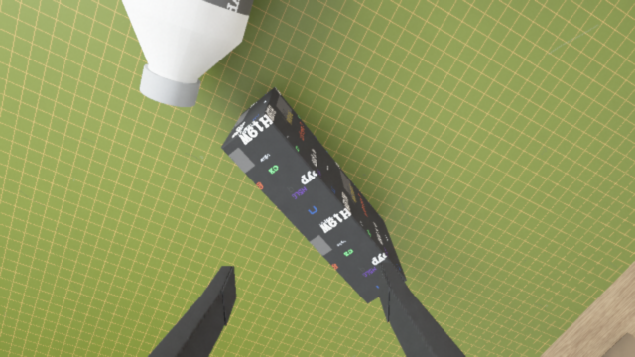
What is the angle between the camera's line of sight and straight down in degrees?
24

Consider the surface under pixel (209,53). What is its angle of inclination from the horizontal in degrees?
58

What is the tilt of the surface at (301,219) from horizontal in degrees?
0

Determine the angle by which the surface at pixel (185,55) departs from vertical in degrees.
51

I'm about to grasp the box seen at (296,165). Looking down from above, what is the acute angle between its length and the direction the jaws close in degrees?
53

